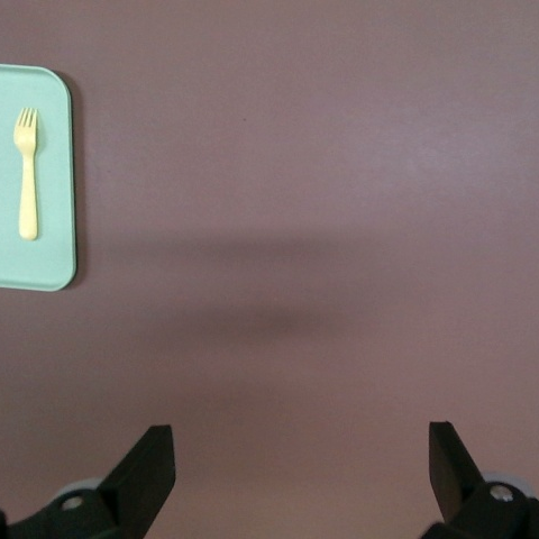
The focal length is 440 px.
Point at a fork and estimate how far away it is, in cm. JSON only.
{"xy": [25, 131], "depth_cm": 51.0}
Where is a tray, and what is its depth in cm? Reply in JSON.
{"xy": [7, 261], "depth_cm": 54.9}
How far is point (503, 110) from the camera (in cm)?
48.3
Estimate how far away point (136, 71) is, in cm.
49.9
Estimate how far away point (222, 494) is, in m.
0.598
